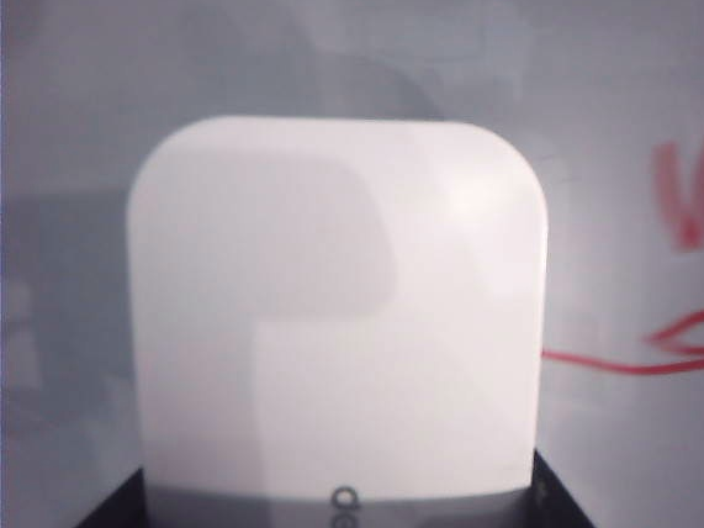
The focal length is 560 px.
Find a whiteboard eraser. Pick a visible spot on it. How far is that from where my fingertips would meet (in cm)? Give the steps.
Where the fingertips would meet: at (349, 469), depth ≈ 9.6 cm
Whiteboard eraser: at (338, 274), depth ≈ 8.6 cm
Ahead = object depth - fingertip depth = 8.6 - 9.6 = -1.0 cm
Right of the fingertips ≈ -0.1 cm
Down from the fingertips ≈ -3.4 cm
Straight-line distance = √(ahead² + right² + down²) = √((-1.0)² + (-0.1)² + (-3.4)²) = 3.5 cm
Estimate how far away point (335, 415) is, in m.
0.09
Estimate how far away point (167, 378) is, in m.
0.09
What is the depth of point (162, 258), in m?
0.08
